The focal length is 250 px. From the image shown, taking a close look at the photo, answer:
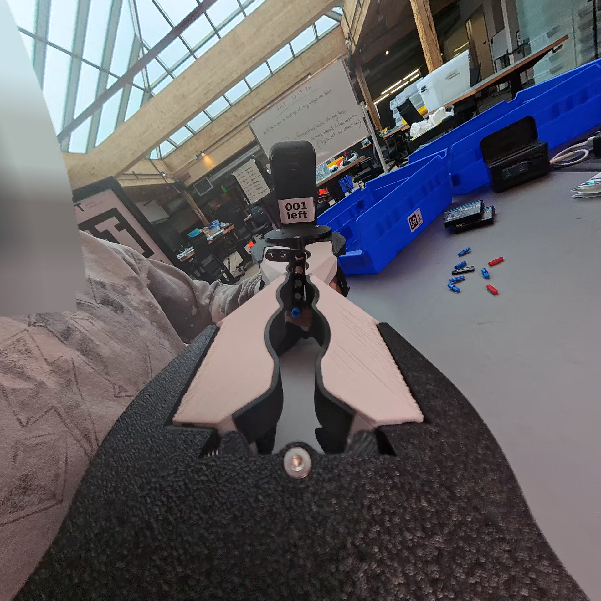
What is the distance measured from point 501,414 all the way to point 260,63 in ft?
20.02

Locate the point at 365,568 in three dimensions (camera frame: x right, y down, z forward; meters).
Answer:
(0.010, 0.042, 0.039)

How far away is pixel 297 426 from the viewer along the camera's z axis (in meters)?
0.25

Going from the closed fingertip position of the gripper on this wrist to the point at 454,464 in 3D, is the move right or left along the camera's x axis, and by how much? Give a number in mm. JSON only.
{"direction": "right", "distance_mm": 34}

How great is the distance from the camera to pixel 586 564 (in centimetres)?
10.7

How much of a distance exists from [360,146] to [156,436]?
17.336 feet

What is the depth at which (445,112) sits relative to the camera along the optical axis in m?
2.10

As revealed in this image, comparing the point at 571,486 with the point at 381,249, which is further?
the point at 381,249

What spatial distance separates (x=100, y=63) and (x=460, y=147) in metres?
7.28

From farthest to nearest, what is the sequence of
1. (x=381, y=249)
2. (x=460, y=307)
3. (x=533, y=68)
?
(x=533, y=68) → (x=381, y=249) → (x=460, y=307)

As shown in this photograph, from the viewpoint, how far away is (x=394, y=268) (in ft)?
1.37

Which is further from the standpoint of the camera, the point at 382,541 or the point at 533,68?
the point at 533,68

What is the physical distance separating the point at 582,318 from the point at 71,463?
396 mm

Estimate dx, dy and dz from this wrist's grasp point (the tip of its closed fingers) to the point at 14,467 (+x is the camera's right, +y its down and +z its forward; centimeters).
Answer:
(-18.4, 12.2, 1.0)

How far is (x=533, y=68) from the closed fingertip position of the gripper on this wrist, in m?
6.77

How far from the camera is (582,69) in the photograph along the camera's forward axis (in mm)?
472

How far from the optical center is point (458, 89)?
11.359ft

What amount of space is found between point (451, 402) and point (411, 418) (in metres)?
0.01

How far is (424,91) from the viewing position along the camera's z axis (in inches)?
141.80

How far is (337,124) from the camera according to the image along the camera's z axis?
2.18 metres

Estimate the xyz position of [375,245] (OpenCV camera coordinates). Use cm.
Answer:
(12.3, -9.0, 41.0)

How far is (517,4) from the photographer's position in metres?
4.00

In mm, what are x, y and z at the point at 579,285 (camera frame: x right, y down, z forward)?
(240, -13, 217)

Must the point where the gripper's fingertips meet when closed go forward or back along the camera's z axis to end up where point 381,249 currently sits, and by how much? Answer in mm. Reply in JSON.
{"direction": "forward", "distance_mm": 268}

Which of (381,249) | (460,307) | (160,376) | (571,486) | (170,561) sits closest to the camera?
(170,561)

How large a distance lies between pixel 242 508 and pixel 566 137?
756mm

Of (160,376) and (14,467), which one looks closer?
(160,376)
